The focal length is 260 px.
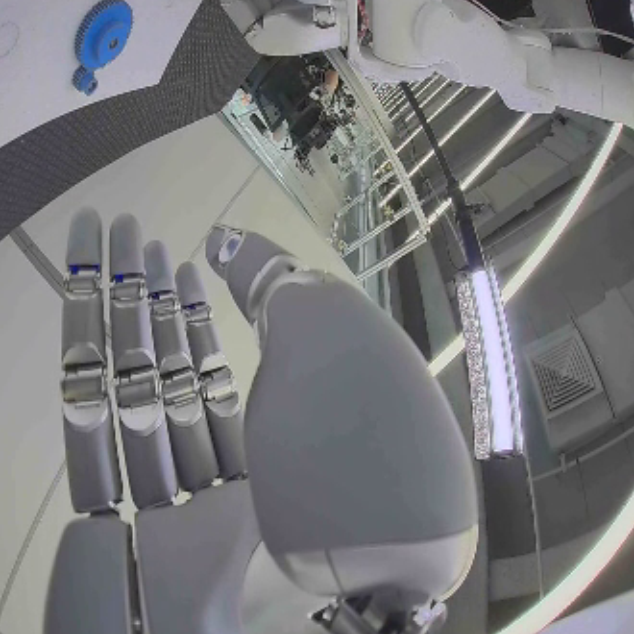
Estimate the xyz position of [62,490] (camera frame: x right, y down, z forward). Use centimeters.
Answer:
(-102.8, 59.7, 62.5)

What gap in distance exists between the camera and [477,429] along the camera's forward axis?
0.528 metres

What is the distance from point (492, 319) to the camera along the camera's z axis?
1.898 feet

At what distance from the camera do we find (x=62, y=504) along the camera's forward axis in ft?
2.009

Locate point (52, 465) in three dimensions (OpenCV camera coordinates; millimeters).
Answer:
(-1036, 495, 604)

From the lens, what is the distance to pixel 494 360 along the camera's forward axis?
1.819ft

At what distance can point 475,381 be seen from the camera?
22.17 inches

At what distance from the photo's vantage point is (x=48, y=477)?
0.584m

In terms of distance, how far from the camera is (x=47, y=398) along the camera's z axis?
62.0 centimetres

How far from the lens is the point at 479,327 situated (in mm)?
594

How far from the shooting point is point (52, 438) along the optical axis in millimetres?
619
